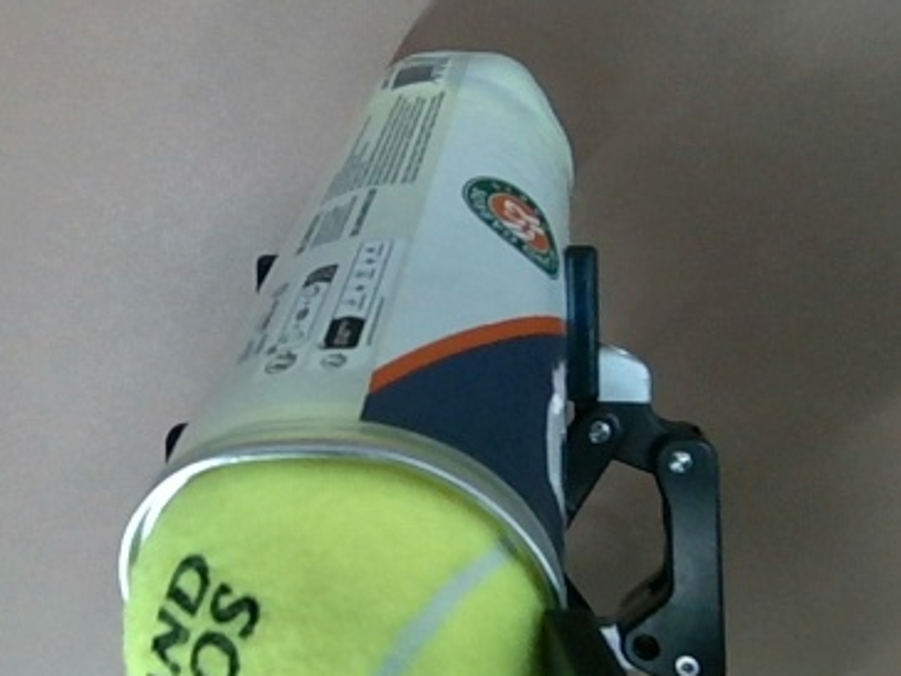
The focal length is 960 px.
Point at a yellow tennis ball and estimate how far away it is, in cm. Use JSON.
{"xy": [332, 620], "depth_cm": 12.9}
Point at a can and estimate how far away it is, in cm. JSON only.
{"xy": [404, 347], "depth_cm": 15.8}
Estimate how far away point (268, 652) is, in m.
0.129
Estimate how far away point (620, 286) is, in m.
0.338
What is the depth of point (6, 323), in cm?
40.6
